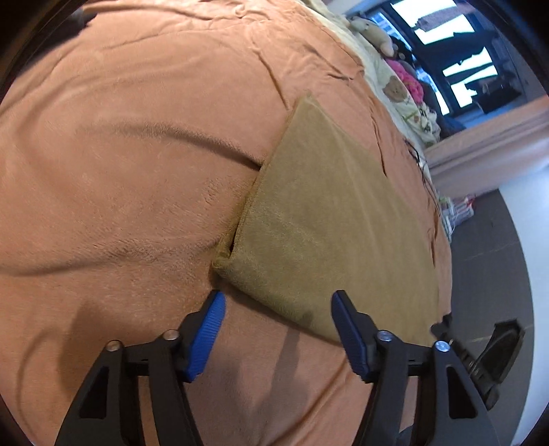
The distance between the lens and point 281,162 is 17.7 cm.
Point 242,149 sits 15.5 cm from the camera.
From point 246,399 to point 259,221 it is 11.8 cm.
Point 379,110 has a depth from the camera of 54.3 cm.
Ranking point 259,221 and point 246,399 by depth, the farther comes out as point 259,221.
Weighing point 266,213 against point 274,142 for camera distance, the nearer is point 266,213.
